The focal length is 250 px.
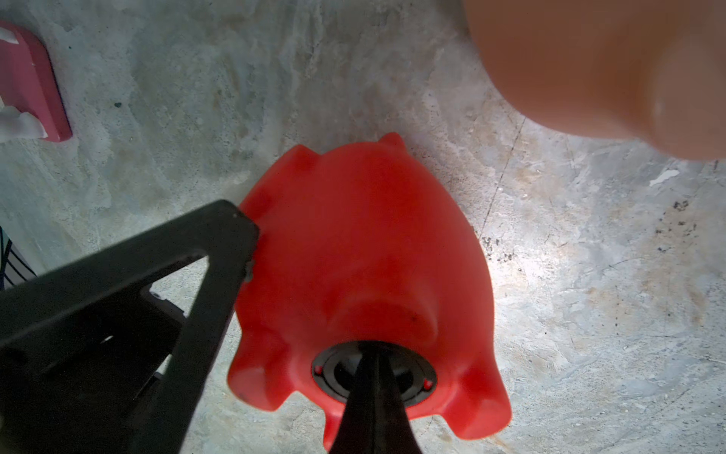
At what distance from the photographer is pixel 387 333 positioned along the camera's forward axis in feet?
0.250

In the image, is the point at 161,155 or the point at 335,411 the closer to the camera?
the point at 335,411

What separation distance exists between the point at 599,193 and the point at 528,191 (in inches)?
1.31

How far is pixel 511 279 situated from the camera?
0.160 m

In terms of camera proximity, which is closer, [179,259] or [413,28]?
[179,259]

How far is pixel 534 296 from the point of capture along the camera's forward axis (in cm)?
16.0

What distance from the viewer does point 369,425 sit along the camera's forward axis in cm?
6.4

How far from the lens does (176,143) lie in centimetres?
19.2

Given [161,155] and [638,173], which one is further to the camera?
[161,155]

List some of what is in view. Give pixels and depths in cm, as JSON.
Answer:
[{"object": "black plug", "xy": [412, 377], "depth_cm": 8.5}]

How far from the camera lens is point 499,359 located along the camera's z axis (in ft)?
0.599

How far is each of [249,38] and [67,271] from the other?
0.476 ft

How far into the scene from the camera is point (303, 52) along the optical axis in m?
0.147

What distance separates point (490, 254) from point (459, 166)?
0.055 metres

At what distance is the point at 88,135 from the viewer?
0.213 m

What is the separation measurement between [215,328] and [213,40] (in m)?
0.168

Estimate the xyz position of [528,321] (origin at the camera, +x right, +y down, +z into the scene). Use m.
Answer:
(0.104, 0.059, 0.167)

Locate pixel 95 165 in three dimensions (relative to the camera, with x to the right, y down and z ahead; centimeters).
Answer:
(-24.1, -4.8, 22.4)
